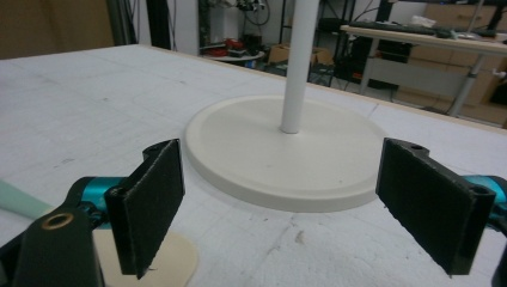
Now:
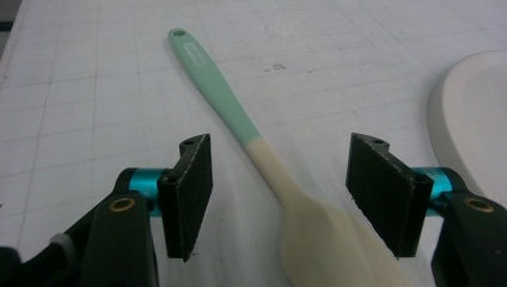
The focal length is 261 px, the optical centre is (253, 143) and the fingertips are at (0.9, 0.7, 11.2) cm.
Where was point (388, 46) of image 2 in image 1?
[155, 120]
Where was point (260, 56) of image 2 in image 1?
[48, 160]
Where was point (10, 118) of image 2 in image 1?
out of view
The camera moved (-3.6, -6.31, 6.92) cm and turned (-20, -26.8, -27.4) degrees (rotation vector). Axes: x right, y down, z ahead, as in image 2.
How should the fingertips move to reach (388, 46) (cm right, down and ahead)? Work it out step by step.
Match in image 1: (155, 120)
Lens distortion: small
Corrected for the turn = (155, 120) rotated by (20, 26.8, 27.4) degrees = (320, 9)
Parallax in x = 320 - 388 = -68 px
Pixels from centre = 320 - 253 = 67 px
Depth = (focal length * move right - pixels from centre * move ahead) / parallax = (261 * (-3.6) - 67 * 6.92) / (-68) = (-939.6 - 463.64) / (-68) = -1403.24 / (-68) = 20.6 cm
Right of the camera = (x - centre x) * depth / focal length = (388 - 253) * 20.6 / 261 = 10.7 cm
Down from the camera = (y - centre y) * depth / focal length = (46 - 143) * 20.6 / 261 = -7.7 cm
From the fingertips = (right, down, depth) - fingertips = (10.7, -7.7, 20.6) - (0.9, 0.7, 11.2) = (9.8, -8.4, 9.4) cm
Between the fingers? no
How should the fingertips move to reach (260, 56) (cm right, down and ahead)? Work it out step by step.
Match in image 1: (48, 160)
Lens distortion: small
Corrected for the turn = (48, 160) rotated by (20, 26.8, 27.4) degrees = (222, 15)
Parallax in y = 15 - 56 = -41 px
Pixels from centre = 15 - 143 = -128 px
Depth = (focal length * move down - pixels from centre * move ahead) / parallax = (261 * (-6.31) - (-128) * 6.92) / (-41) = (-1646.91 - (-885.76)) / (-41) = -761.15 / (-41) = 18.6 cm
Right of the camera = (x - centre x) * depth / focal length = (260 - 253) * 18.6 / 261 = 0.5 cm
Down from the camera = (y - centre y) * depth / focal length = (56 - 143) * 18.6 / 261 = -6.2 cm
From the fingertips = (right, down, depth) - fingertips = (0.5, -6.2, 18.6) - (0.9, 0.7, 11.2) = (-0.4, -6.9, 7.4) cm
Between the fingers? no
